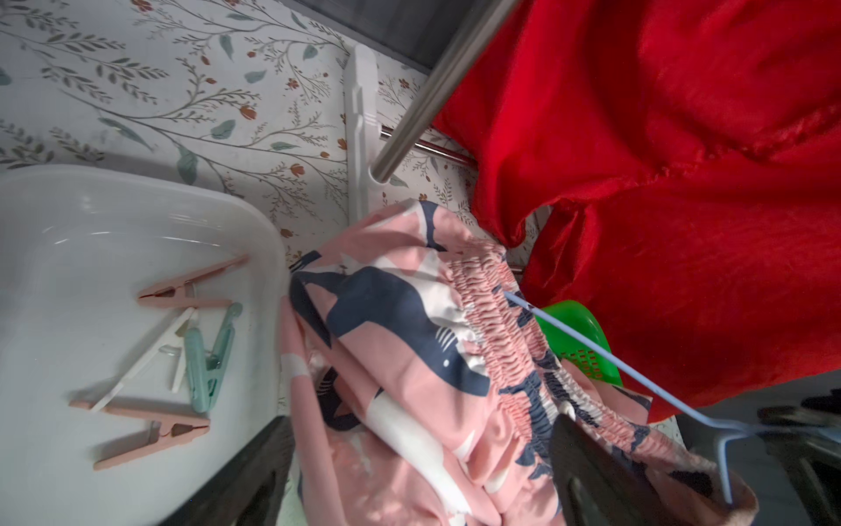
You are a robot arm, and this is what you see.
How much do I need to move up or down, in my own frame, to center the gripper on the white tray at <100, 232>? [centimetres]

0.8 centimeters up in the wrist view.

Is the white tray at <100, 232> on the gripper's right or left side?

For the white tray at <100, 232>, it's left.

Estimate the straight-line distance from the gripper tips to the pink clothespin at <167, 294>. [centimetres]

About 23.9 centimeters.

Which way, and how far, should the hand shift sideways to be centered on the white clothespin at <171, 338>? [centimetres]

Estimate: 18.7 centimeters left.

